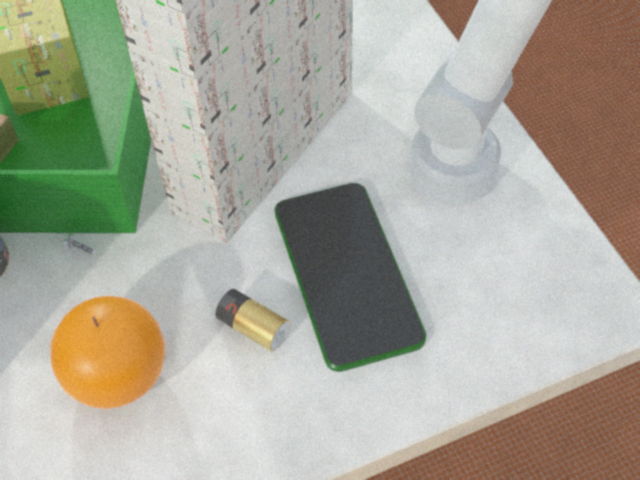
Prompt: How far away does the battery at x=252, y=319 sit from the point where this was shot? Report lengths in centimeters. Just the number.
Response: 68.0

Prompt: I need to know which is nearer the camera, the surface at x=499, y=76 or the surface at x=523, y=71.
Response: surface at x=499, y=76

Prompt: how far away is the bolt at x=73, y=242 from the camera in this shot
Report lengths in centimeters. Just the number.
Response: 74.5

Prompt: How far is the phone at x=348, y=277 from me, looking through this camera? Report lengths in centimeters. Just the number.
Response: 71.9

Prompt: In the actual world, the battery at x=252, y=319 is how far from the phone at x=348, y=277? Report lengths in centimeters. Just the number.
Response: 8.5

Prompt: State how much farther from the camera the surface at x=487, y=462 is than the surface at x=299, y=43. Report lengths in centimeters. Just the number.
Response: 72.9

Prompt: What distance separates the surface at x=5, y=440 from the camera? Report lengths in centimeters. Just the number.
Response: 65.8

